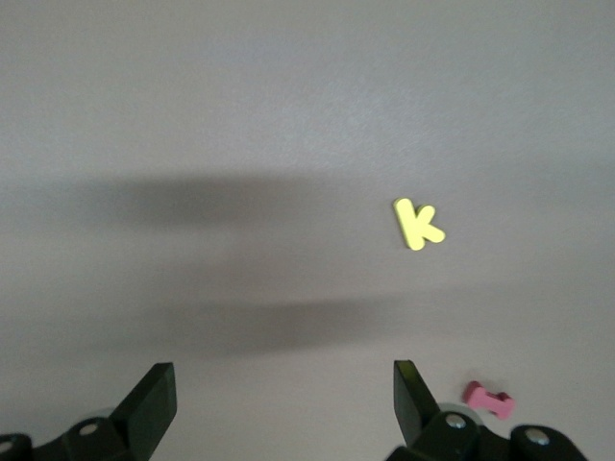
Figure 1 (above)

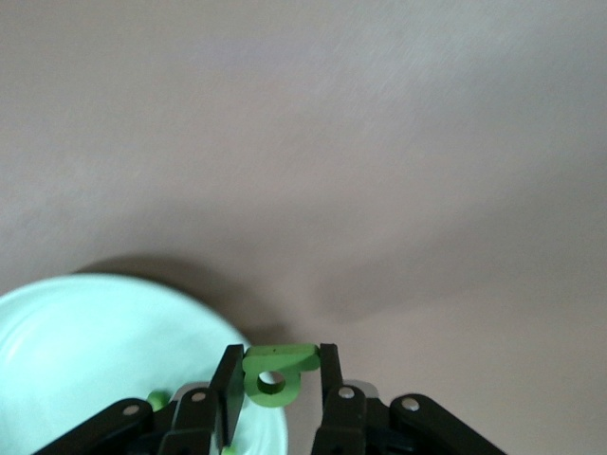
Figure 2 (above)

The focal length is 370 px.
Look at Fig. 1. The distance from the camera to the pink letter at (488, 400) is 9.9 inches.
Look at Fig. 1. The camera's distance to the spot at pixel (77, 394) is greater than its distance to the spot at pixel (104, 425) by 5.3 inches.
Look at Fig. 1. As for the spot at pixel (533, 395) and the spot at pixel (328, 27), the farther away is the spot at pixel (533, 395).
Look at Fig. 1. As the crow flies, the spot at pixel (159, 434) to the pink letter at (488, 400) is 8.5 inches.
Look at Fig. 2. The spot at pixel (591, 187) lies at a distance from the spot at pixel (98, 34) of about 11.3 inches.
